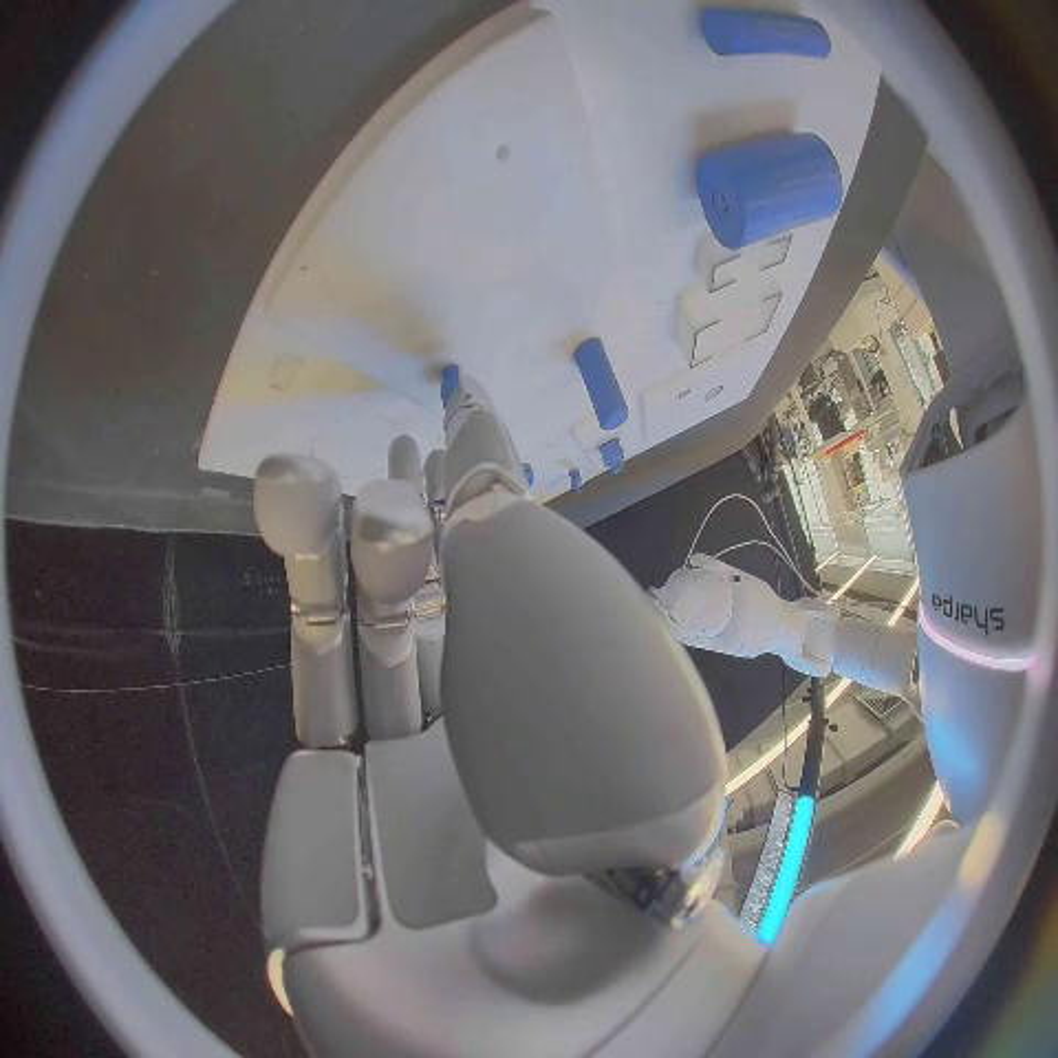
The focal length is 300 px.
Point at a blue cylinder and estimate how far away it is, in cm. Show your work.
Position in the image: (594, 362)
Endpoints: (585, 343), (617, 427)
Span in pixels = √((617 - 585)² + (427 - 343)²) = 90 px
True span ≈ 4.2 cm
Depth = focal length × true span / span in pixels = 300 × 4.2 / 90 = 14.0 cm
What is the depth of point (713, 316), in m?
0.134
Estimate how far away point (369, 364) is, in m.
0.119
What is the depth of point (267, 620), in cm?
56.6
